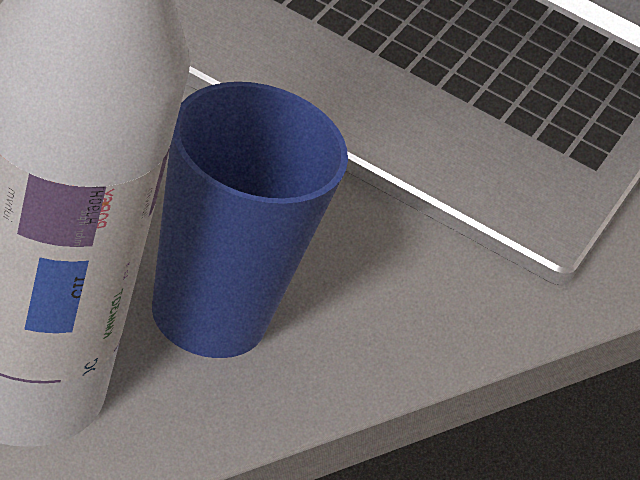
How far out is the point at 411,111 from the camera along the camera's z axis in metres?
1.087

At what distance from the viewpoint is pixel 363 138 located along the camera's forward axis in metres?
1.062

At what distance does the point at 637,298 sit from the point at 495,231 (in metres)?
0.079

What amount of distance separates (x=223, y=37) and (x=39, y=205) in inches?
12.69

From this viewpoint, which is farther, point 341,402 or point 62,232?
point 341,402

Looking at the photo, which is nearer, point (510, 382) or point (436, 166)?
point (510, 382)

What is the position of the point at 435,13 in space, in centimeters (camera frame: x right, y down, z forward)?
(6.3, -12.4, 115.4)

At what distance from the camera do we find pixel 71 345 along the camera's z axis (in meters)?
0.845

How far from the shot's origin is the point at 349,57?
3.632 ft

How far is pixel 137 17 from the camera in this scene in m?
0.751

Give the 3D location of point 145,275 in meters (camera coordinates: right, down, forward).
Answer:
(-0.080, 0.016, 0.972)

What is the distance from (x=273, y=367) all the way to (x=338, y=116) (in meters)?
0.172

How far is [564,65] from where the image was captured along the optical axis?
1146mm

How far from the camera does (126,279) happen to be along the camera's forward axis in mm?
840

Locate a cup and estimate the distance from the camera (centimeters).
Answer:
(231, 231), 88.0 centimeters

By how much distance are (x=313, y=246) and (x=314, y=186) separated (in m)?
0.094

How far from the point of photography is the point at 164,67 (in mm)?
768

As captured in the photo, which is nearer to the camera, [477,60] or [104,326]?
[104,326]
